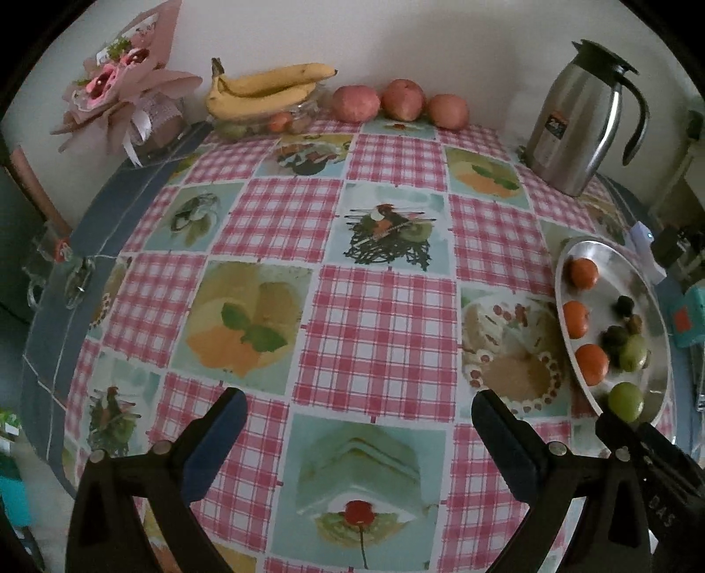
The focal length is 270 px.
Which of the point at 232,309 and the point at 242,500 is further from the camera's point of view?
the point at 232,309

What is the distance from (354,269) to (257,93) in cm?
35.8

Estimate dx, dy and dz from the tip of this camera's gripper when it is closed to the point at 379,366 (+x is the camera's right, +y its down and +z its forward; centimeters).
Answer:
(1.7, 0.7, 6.8)

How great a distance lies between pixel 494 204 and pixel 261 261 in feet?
0.883

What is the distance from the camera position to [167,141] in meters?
0.358

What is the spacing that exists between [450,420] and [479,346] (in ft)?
0.215

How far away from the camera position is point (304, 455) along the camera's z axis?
0.552 feet

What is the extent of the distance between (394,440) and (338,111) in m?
0.439

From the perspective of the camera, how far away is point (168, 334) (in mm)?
208

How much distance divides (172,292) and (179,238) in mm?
74

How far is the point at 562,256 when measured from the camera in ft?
0.682

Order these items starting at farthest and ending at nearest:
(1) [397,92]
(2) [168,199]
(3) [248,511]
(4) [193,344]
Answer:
(1) [397,92] → (2) [168,199] → (4) [193,344] → (3) [248,511]

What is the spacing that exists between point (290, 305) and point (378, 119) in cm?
36.2

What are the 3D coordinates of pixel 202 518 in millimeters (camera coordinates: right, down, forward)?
(-120, 162, 137)

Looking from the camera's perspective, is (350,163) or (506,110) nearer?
(350,163)

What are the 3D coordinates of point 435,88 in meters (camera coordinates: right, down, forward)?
(0.138, -0.388, 0.342)

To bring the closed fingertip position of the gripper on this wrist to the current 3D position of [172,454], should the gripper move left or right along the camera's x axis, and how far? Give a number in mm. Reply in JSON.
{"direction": "left", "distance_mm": 55}

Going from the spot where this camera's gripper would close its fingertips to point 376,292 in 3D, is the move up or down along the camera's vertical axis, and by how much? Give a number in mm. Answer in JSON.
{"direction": "up", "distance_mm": 49}

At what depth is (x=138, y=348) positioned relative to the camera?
0.657 ft

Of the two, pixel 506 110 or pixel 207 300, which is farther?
pixel 506 110

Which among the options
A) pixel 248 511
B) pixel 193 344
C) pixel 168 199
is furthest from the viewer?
pixel 168 199

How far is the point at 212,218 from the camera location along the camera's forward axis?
0.269 metres

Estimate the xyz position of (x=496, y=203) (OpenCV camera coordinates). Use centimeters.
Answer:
(16.9, -12.8, 27.8)

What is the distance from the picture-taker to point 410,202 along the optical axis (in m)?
0.275

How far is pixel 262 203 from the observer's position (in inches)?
10.90

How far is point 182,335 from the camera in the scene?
8.18 inches

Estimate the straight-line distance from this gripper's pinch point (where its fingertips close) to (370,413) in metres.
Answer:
0.066
